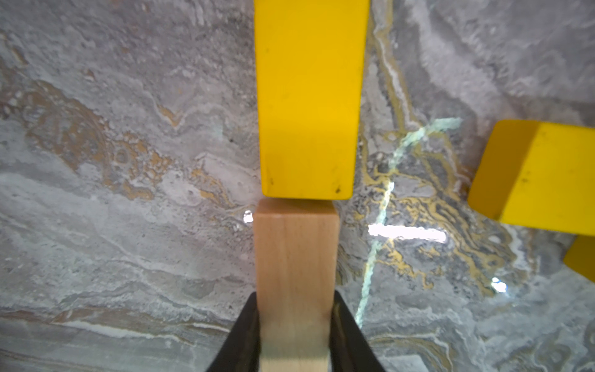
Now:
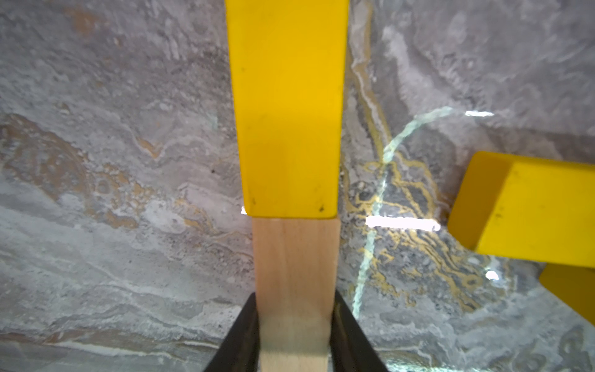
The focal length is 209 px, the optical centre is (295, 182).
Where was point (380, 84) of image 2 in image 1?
[401, 51]
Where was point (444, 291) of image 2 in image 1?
[463, 272]
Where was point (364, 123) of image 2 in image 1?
[384, 90]
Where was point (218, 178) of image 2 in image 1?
[236, 148]
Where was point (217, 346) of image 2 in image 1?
[226, 330]
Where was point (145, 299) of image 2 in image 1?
[156, 277]
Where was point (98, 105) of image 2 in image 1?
[122, 72]
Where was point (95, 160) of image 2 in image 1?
[115, 128]
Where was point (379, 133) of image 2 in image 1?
[399, 101]
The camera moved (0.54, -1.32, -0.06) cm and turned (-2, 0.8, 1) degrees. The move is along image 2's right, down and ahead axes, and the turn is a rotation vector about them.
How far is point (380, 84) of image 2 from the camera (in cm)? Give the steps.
Match in image 1: (401, 51)
Lens distortion: small, but non-square pixels can throw off triangulation
Depth by eye ≈ 6.7 cm
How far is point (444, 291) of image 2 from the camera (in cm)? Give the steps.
Match in image 1: (463, 272)
Lens distortion: small, but non-square pixels can throw off triangulation
Depth by eye ≈ 9.1 cm
